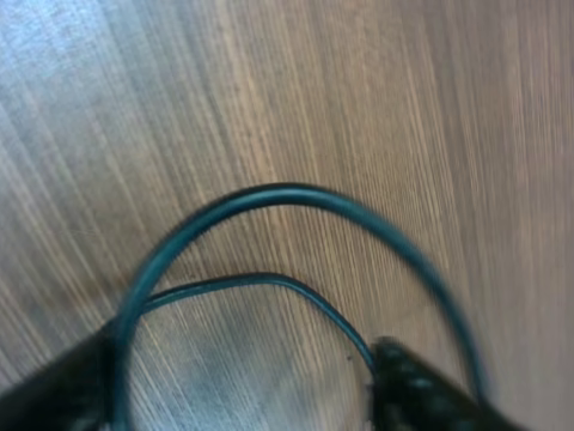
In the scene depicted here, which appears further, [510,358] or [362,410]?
[510,358]

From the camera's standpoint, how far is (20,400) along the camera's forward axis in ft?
0.190

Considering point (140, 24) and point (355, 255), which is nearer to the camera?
point (140, 24)

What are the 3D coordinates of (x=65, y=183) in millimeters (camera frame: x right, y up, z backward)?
(-83, 12, -138)

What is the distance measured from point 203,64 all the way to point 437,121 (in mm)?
138

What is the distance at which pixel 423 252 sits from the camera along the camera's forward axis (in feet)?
0.792

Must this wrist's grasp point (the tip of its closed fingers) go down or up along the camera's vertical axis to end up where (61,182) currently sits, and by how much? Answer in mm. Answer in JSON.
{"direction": "up", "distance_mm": 46}

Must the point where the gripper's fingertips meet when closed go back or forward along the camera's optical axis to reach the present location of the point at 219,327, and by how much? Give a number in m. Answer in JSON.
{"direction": "forward", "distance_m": 0.087}

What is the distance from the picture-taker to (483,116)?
24.5 cm

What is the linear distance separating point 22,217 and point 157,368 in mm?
87

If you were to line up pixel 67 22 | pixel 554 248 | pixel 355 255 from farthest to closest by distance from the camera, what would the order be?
1. pixel 554 248
2. pixel 355 255
3. pixel 67 22

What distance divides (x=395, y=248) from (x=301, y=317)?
0.068 meters

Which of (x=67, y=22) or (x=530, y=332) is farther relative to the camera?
(x=530, y=332)

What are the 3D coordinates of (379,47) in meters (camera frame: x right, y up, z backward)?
(0.046, 0.083, -0.197)

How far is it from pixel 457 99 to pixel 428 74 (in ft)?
0.090

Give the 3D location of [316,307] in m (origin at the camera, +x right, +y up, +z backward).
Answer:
(0.015, -0.049, -0.208)

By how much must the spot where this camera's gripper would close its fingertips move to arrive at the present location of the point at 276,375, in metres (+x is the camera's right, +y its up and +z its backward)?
(0.005, -0.050, -0.109)

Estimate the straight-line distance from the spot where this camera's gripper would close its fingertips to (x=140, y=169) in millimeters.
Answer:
91

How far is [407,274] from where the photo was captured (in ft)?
0.782

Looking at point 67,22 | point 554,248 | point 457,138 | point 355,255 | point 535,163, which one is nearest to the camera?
point 67,22

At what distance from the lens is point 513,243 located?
0.939 feet

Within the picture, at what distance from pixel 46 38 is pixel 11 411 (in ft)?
0.403

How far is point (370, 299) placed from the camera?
0.227 m

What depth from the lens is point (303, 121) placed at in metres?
0.183

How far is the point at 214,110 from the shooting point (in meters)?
0.161

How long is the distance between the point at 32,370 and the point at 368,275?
168 millimetres

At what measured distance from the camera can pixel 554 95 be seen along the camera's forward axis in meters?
0.276
